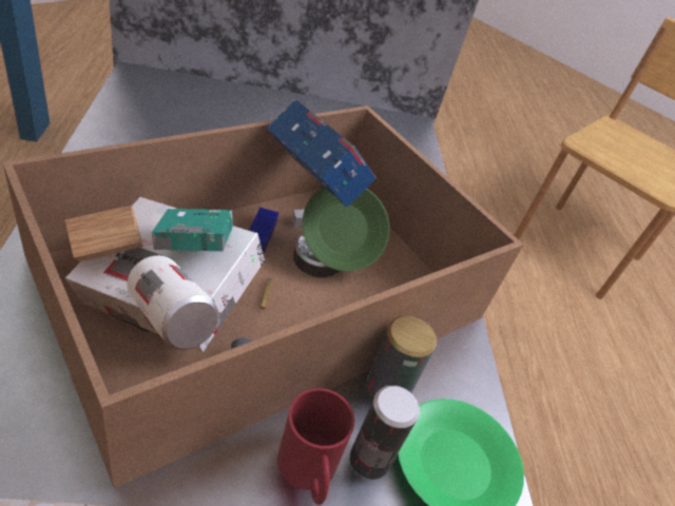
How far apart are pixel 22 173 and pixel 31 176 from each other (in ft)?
0.038

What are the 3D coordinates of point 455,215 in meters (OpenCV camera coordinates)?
(0.191, -0.061, 0.918)

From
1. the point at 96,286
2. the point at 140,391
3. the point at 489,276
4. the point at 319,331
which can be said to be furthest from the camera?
the point at 489,276

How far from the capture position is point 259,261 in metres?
0.815

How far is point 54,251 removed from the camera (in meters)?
0.859

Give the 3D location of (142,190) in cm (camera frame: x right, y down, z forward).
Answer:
(-30.1, -9.7, 87.5)

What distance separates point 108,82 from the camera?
48.83 inches

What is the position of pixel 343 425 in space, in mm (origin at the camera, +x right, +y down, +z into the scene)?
(7, 205, 673)

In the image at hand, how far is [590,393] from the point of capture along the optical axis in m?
1.782

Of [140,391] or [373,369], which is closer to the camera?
[140,391]

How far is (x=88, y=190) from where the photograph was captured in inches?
32.30

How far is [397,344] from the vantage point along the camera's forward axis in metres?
0.709

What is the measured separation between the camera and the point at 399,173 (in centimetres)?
100.5

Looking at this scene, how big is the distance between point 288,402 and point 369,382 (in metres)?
0.119

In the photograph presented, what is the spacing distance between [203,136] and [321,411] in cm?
45.4

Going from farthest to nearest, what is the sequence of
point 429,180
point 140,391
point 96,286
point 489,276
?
point 429,180 > point 489,276 > point 96,286 > point 140,391

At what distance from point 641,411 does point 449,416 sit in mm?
1303

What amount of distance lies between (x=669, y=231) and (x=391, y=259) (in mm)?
2118

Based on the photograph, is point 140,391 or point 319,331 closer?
point 140,391

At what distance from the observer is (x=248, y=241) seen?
2.536 ft

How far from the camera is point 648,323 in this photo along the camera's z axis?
208.4 cm

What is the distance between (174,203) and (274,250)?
0.181 metres

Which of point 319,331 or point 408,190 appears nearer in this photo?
point 319,331
